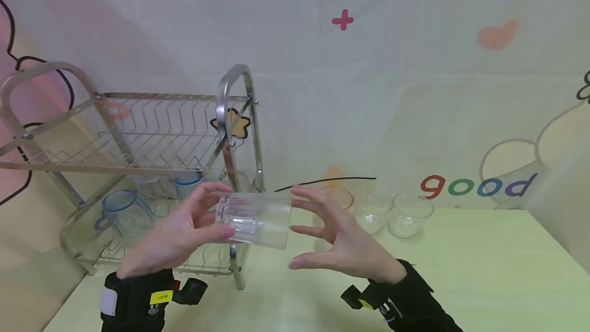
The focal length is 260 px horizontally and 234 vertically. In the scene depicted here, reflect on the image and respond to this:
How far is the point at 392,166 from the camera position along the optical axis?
2.009 ft

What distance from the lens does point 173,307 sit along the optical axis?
47.0cm

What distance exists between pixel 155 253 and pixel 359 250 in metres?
0.240

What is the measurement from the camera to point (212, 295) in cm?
48.3

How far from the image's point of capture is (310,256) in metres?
0.301

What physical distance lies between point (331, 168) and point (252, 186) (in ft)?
0.628

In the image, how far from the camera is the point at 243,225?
0.325 m

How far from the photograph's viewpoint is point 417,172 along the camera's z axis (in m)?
0.620

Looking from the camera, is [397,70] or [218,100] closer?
[218,100]

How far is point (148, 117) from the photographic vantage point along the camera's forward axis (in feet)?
1.615

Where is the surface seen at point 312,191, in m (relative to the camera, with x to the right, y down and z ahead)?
(0.021, 0.035, 0.322)

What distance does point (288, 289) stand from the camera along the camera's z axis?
482 millimetres

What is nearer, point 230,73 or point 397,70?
point 230,73

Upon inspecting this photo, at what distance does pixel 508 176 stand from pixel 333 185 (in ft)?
1.337

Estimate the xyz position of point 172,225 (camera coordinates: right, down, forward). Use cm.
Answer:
(-14.6, 7.9, 30.5)

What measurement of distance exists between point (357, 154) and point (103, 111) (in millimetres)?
532

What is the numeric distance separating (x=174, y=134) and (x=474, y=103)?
0.581m

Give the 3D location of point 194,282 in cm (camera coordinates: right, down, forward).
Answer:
(-12.5, 16.0, 31.4)

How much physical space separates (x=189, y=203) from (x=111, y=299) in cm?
13.8

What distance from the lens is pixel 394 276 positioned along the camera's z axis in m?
0.311
